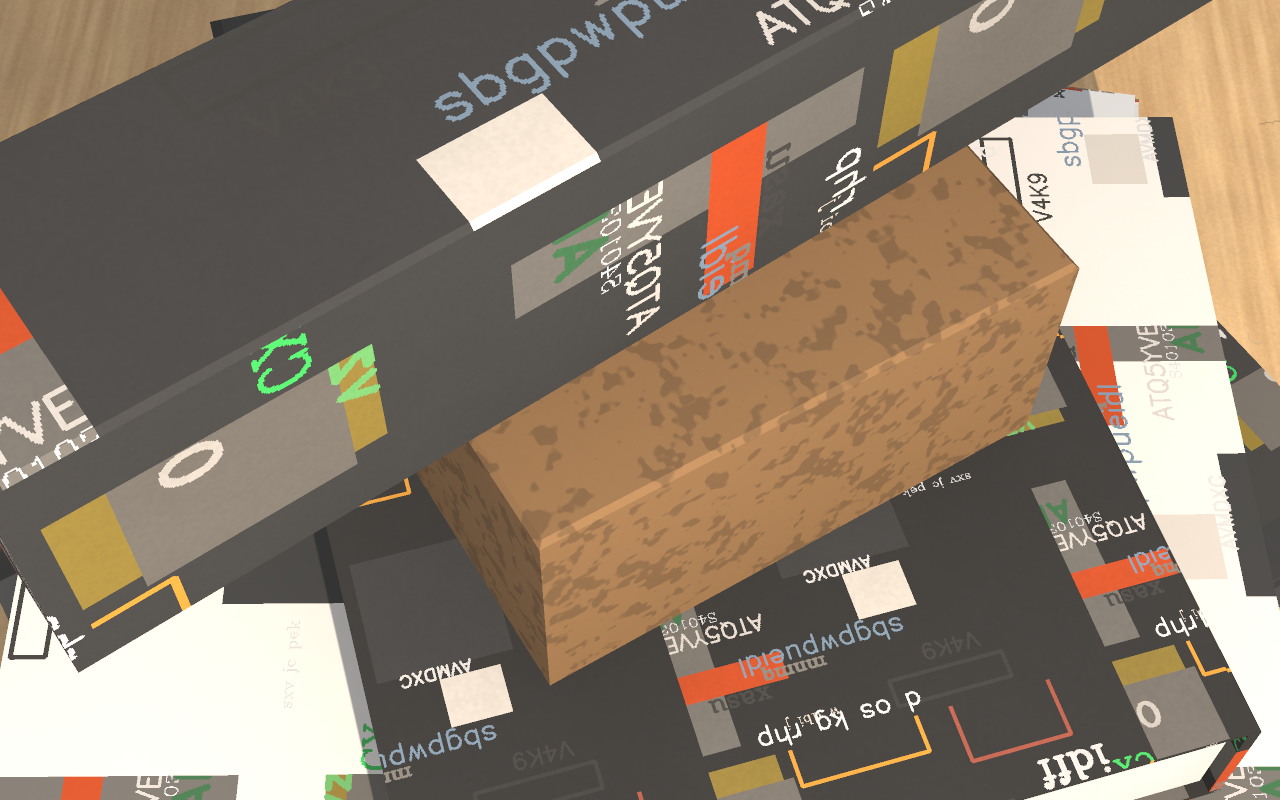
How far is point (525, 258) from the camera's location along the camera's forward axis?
21.5cm

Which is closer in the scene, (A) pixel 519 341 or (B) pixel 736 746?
(A) pixel 519 341

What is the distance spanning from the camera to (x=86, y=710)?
0.287 metres

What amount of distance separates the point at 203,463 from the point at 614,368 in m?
0.060

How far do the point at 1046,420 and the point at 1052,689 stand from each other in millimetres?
45

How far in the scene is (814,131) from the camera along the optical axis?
0.234 metres

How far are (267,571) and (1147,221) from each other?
16.6 cm

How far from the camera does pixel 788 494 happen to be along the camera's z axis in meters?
0.258

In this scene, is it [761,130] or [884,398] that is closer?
[761,130]

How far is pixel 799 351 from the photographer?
245mm

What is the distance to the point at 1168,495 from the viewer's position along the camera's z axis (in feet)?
1.012

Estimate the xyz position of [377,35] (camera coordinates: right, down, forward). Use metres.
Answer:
(-0.030, -0.042, 0.219)

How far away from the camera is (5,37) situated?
434mm

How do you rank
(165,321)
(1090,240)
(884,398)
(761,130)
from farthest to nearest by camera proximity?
(1090,240)
(884,398)
(761,130)
(165,321)

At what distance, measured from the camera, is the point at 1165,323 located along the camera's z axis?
327 millimetres

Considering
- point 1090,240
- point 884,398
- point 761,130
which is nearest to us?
point 761,130

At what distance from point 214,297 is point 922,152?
10.4 centimetres

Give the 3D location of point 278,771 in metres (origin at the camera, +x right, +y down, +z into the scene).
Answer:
(-0.054, 0.055, 0.282)

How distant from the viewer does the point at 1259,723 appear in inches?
11.30

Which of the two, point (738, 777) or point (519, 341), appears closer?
point (519, 341)

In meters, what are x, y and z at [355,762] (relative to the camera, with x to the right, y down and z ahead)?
(-0.042, 0.054, 0.282)

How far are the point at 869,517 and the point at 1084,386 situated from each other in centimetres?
4.2
